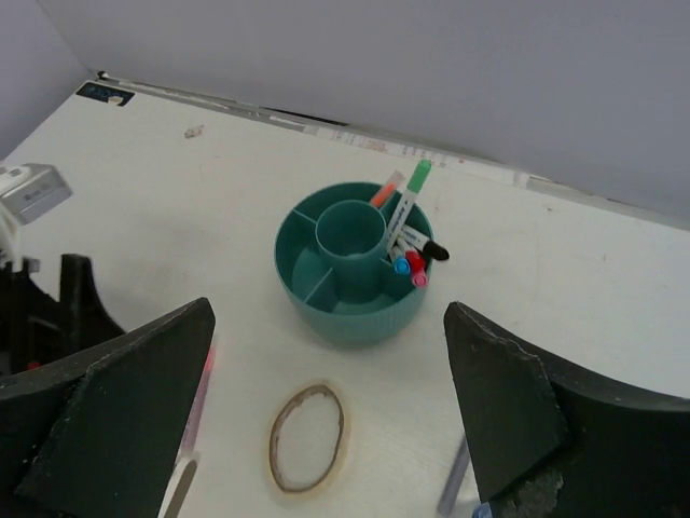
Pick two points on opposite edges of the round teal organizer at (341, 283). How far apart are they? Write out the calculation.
True span ≈ 16.1 cm
Edges: (326, 188), (368, 343)
Span in pixels = √((368 - 326)² + (343 - 188)²) = 161 px
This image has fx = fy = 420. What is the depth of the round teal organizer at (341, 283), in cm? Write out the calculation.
Depth = focal length · true span / span in pixels = 420 · 16.1 / 161 = 42.0 cm
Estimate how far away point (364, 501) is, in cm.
36.9
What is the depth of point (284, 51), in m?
0.569
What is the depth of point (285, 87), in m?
0.626
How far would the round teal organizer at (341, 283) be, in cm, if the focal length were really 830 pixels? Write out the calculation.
Depth = focal length · true span / span in pixels = 830 · 16.1 / 161 = 83.0 cm
